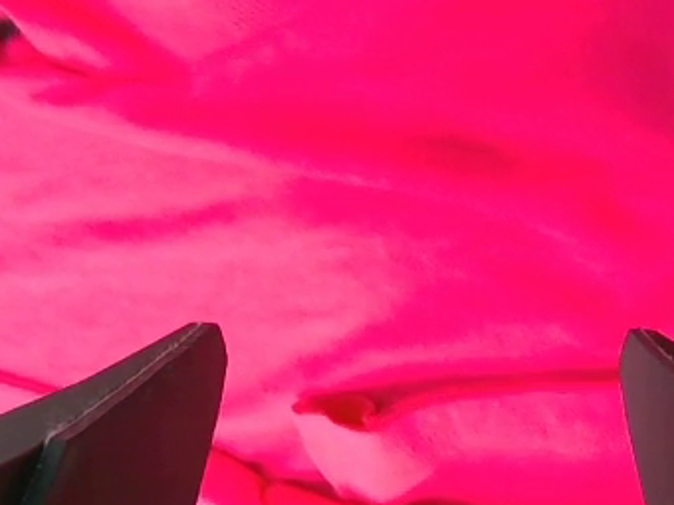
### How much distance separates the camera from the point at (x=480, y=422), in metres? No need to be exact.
0.24 m

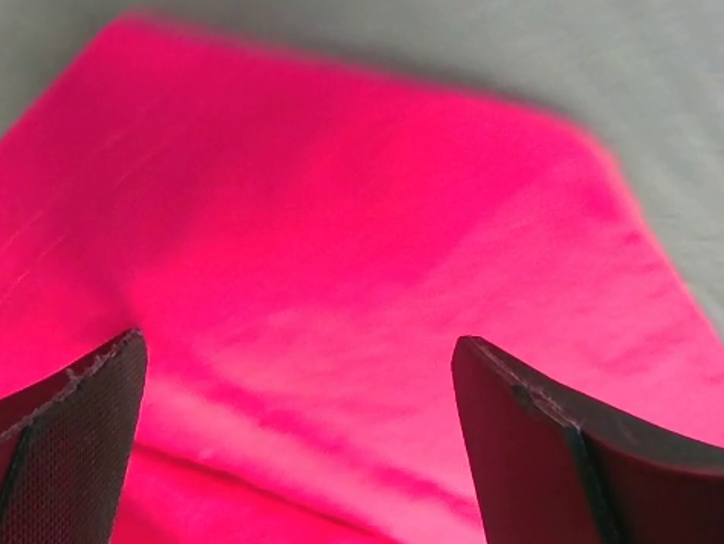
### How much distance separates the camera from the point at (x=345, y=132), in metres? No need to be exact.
0.15 m

